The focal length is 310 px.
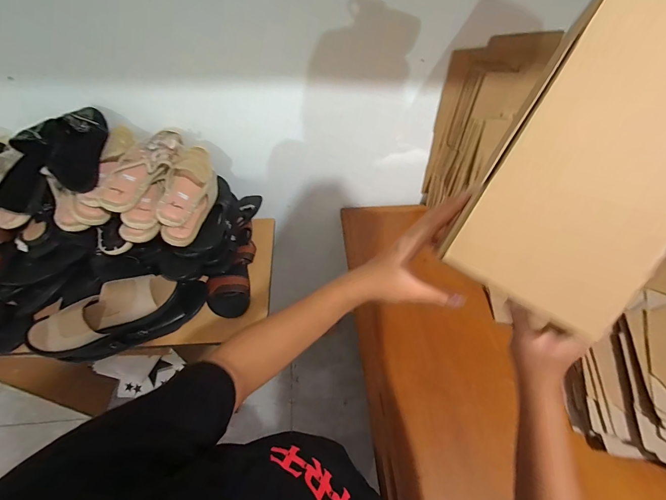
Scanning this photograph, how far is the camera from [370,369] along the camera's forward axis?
65.6 cm

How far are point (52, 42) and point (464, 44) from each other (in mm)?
901

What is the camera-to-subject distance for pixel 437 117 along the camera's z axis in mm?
792

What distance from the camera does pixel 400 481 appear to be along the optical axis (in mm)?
540

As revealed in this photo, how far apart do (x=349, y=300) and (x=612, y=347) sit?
2.021 feet

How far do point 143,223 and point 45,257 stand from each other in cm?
22.7

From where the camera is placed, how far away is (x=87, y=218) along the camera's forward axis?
2.011 ft

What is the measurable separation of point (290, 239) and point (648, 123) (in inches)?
34.11

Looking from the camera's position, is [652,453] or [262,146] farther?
[262,146]

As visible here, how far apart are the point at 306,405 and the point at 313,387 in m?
0.08

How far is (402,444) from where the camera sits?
57.5 centimetres

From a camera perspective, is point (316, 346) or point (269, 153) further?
point (316, 346)

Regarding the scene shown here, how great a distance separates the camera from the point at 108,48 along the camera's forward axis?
0.77 meters

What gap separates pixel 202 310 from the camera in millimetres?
737

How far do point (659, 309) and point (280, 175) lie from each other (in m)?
0.93

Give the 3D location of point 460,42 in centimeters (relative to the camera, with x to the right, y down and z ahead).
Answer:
(27.3, -44.1, 66.1)

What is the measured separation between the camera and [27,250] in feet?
2.24

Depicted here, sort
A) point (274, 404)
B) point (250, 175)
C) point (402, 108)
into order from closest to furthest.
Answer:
1. point (402, 108)
2. point (250, 175)
3. point (274, 404)

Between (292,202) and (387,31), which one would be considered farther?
(292,202)

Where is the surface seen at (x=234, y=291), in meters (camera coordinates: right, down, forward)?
(-0.238, 0.100, 0.752)

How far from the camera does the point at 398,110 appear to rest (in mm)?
786

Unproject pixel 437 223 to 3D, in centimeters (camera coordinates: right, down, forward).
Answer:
(10.2, -2.6, 30.1)

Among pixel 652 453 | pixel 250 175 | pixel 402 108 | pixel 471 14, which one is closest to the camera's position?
pixel 652 453
